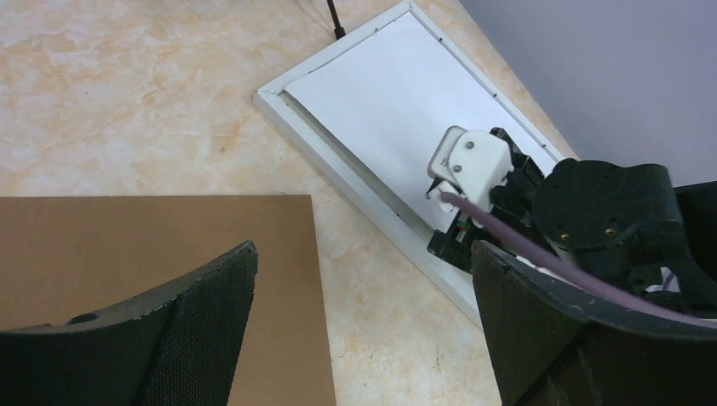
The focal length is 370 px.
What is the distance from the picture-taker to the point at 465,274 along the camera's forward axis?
0.47 meters

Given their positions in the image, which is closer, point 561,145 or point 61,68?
point 61,68

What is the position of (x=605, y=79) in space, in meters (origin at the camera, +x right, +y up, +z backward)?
(0.432, 0.222, -0.647)

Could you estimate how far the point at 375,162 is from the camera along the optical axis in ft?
1.61

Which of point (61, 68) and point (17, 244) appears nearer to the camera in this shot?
point (17, 244)

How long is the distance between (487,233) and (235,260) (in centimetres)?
23.6

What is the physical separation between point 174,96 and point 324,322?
12.07 inches

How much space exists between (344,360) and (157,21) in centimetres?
45.6

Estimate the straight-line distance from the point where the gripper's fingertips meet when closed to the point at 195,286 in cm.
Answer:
7.0

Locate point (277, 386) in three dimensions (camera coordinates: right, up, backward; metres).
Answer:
(-0.084, -0.178, -0.353)

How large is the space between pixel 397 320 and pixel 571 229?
0.26 meters

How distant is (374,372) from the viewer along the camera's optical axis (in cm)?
39.5

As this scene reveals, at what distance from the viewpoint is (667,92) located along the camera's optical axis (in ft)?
1.94

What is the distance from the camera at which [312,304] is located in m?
0.39

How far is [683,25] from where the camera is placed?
0.54 metres

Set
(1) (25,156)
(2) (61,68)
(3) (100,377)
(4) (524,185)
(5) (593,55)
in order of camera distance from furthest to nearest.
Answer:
(5) (593,55) > (2) (61,68) > (1) (25,156) > (4) (524,185) > (3) (100,377)

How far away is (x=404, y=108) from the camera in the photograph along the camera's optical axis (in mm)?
540

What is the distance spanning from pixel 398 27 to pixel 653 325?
1.961ft

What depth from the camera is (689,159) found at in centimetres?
61.2

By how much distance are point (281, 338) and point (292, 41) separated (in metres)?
0.39

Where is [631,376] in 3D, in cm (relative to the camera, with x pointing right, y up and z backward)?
(4.5, -2.9, -6.1)

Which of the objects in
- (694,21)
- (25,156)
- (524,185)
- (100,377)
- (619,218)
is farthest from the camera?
(694,21)

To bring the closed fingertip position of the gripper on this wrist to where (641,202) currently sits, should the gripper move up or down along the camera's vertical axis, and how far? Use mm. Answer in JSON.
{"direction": "up", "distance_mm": 20}

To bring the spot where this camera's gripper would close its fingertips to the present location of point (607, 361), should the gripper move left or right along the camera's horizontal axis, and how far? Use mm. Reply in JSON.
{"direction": "right", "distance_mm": 45}

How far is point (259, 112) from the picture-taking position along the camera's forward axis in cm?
45.2

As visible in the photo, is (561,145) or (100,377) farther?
(561,145)

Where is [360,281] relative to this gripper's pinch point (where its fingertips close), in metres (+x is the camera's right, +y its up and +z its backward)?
(-0.005, -0.072, -0.276)
